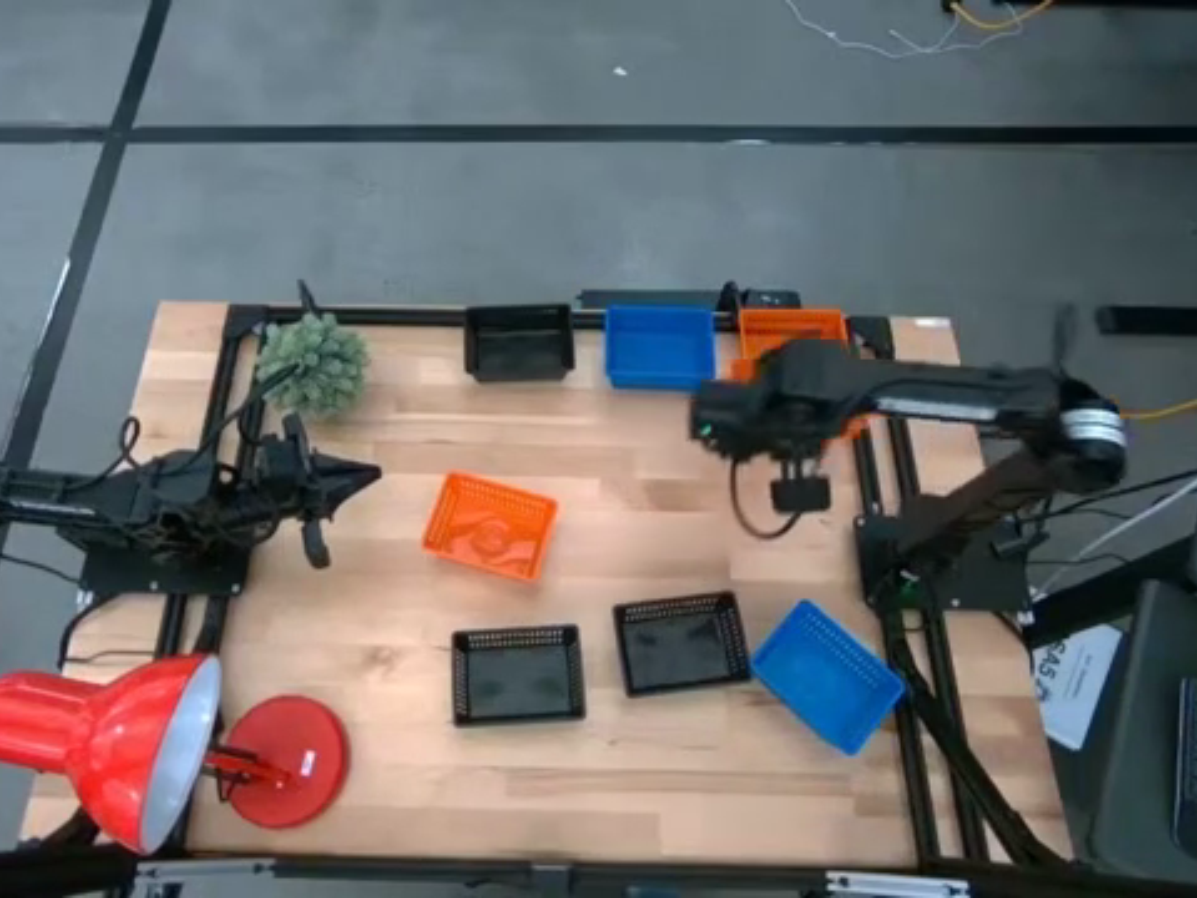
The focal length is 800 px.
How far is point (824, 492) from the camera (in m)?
0.85
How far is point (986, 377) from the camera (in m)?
0.66
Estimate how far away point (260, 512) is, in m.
0.87
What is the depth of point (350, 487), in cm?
90.2
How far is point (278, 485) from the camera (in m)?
0.83
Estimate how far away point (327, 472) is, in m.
0.90
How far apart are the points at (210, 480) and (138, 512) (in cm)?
12.3
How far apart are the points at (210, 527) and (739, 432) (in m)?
0.57
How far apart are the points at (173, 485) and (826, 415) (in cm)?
63.0
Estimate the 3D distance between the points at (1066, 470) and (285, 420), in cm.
77.7
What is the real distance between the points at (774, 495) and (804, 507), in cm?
3.4
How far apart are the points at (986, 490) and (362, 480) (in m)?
0.66
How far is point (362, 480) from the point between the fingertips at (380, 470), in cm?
2.5
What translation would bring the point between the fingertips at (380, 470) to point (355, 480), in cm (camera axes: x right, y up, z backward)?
-2.4, -1.1, 1.9
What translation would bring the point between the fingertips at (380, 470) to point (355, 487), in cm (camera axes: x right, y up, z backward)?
-2.6, -2.0, 1.1
